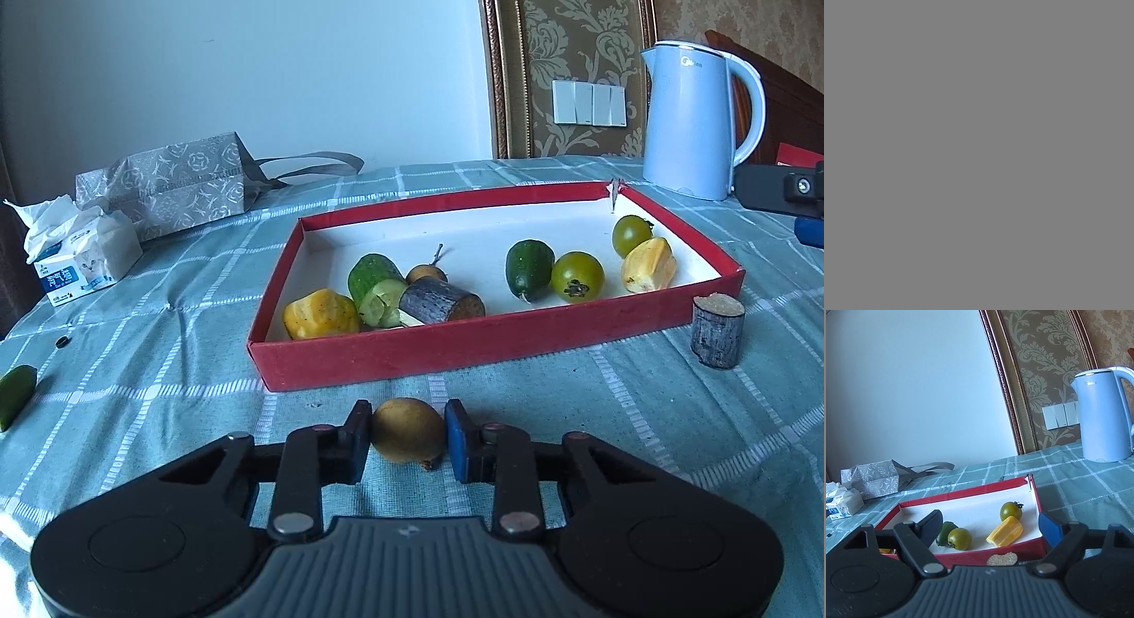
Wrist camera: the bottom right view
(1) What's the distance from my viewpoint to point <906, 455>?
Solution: About 91.2 cm
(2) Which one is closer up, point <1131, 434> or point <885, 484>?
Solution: Point <1131, 434>
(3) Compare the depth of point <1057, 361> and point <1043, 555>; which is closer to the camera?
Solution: Point <1043, 555>
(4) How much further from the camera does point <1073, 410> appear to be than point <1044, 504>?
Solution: About 34.1 cm
